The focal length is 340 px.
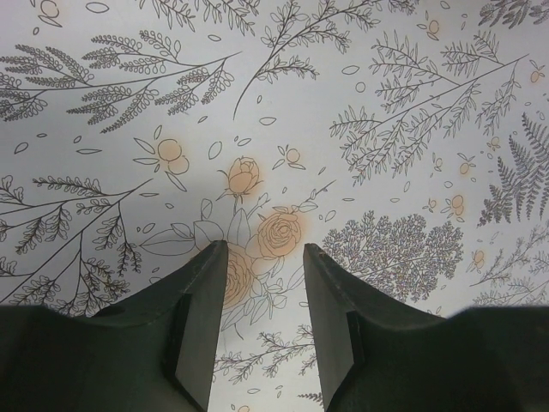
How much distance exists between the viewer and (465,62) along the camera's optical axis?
213mm

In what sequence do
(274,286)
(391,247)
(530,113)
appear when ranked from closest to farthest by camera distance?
(274,286)
(391,247)
(530,113)

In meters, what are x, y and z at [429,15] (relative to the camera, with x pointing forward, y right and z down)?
(0.194, 0.094, -0.113)

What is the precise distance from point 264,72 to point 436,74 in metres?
0.12

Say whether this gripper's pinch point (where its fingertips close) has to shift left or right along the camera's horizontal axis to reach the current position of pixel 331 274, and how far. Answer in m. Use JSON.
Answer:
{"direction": "right", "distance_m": 0.021}

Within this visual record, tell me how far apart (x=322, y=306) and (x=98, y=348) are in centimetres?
6.7

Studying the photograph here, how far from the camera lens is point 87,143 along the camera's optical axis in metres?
0.14

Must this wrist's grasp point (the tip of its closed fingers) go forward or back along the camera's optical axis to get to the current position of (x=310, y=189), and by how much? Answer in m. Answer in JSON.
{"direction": "forward", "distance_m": 0.040}

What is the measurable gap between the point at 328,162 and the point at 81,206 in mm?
127

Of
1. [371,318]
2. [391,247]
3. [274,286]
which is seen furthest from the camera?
[391,247]

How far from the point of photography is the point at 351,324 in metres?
0.07

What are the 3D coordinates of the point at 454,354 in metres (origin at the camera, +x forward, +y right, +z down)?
(0.036, 0.020, 0.016)

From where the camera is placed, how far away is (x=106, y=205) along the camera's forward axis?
0.15 m

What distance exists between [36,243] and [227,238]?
85 mm

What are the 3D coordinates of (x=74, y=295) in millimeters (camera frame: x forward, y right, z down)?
(153, -89, 40)

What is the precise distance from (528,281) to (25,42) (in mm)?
400

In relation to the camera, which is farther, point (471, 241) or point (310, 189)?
point (471, 241)

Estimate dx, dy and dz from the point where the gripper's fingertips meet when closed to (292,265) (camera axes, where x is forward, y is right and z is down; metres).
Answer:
(0.047, 0.016, 0.015)

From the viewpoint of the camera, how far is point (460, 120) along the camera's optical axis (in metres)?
0.22

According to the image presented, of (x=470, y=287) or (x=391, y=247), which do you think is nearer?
(x=391, y=247)

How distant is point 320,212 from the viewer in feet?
0.64

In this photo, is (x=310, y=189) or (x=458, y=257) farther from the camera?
(x=458, y=257)

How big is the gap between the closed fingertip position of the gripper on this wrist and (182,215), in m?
0.04

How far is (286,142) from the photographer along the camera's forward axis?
6.97 inches

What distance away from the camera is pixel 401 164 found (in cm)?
21.2

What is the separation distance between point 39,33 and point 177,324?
12.6 cm

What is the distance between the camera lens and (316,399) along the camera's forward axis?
0.760 ft
